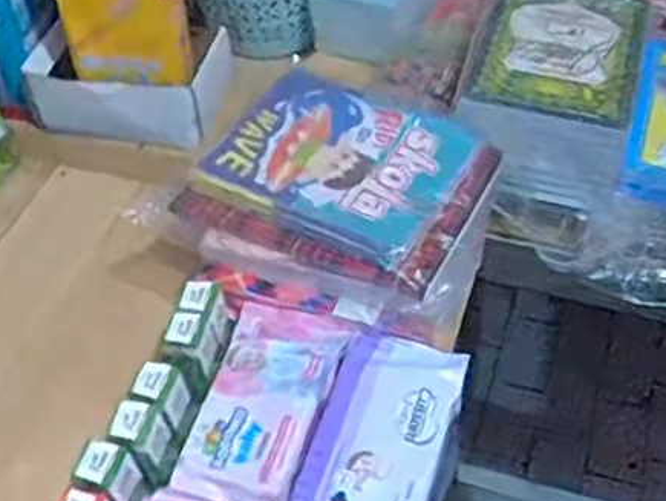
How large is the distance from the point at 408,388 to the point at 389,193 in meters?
0.165

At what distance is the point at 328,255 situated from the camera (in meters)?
0.727

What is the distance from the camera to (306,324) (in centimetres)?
74.5

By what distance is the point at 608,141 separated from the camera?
2.509 feet

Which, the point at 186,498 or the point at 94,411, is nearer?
the point at 186,498

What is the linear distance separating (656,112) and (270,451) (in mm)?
476

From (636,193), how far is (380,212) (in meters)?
0.247

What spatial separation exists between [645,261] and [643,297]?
42 millimetres

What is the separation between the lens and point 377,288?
71.4 centimetres

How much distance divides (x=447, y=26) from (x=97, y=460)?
23.11 inches

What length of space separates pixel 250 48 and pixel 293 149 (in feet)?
0.985

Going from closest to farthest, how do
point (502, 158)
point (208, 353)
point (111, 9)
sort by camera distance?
point (208, 353) < point (502, 158) < point (111, 9)

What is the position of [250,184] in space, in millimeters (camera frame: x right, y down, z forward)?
(-70, -56, 759)

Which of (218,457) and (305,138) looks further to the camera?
(305,138)

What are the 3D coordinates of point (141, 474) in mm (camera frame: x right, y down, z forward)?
(-142, 166, 668)

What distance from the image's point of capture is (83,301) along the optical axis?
33.34 inches

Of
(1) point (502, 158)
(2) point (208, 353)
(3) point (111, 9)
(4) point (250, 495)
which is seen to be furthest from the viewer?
(3) point (111, 9)

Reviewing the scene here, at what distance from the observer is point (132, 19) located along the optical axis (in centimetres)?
87.6

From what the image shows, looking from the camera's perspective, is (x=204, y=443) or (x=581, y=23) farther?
(x=581, y=23)

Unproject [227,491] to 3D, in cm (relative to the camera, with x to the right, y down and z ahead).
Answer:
(-7.5, 17.3, 64.2)

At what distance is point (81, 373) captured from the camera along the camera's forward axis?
2.612 feet

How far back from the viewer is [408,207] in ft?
2.378

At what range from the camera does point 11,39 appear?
920 millimetres
